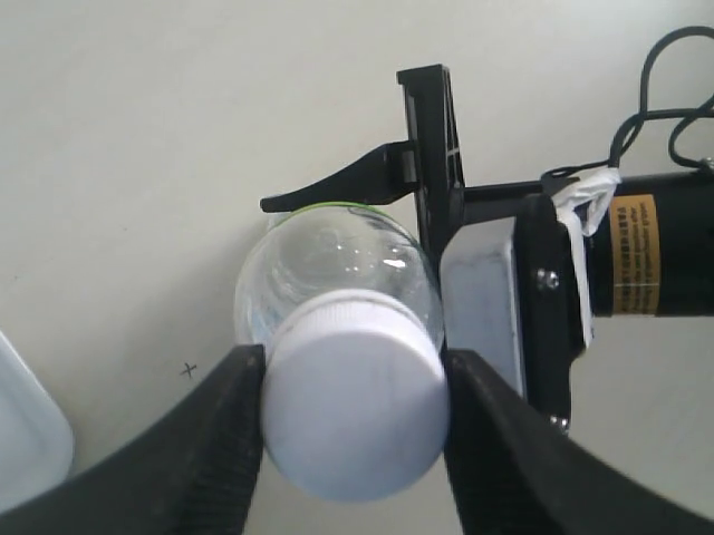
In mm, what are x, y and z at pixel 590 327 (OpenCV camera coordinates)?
(83, 30, 196)

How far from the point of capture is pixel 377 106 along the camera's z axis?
0.355 metres

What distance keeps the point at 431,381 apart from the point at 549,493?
0.037 metres

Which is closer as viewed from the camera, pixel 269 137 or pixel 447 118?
pixel 447 118

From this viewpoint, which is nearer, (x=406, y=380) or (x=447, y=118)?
(x=406, y=380)

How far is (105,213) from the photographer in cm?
32.0

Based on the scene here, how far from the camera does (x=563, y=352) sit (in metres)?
0.172

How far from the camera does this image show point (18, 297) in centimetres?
30.9

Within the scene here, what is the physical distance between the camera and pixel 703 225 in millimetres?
200

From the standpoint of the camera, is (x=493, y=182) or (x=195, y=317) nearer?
(x=195, y=317)

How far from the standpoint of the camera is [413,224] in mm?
357

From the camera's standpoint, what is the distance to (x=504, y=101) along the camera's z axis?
0.372m

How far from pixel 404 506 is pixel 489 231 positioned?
0.126 meters

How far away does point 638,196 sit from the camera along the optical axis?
21.1cm

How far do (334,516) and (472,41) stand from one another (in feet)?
1.175

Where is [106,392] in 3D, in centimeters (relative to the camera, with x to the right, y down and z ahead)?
(-14.2, 8.6, 31.6)

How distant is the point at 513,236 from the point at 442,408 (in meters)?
0.078

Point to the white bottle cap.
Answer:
[355,395]

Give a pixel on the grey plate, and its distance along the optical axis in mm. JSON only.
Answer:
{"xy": [27, 429], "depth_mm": 306}
